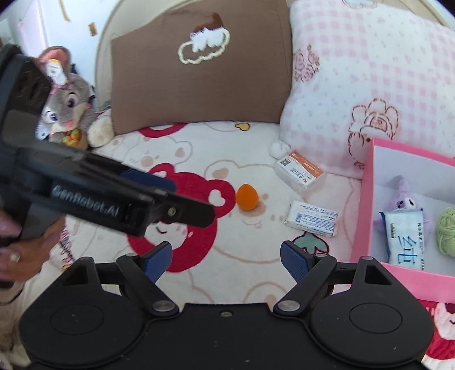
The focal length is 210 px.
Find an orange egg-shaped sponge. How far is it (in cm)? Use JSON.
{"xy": [247, 197], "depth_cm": 35.4}
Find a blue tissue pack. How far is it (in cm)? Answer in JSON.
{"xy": [404, 236], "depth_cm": 22.1}
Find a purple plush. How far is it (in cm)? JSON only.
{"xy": [405, 199], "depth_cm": 25.2}
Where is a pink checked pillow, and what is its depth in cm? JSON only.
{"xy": [370, 71], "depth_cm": 25.9}
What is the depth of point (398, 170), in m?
0.27
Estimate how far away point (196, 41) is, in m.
0.40
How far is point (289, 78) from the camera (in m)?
0.39
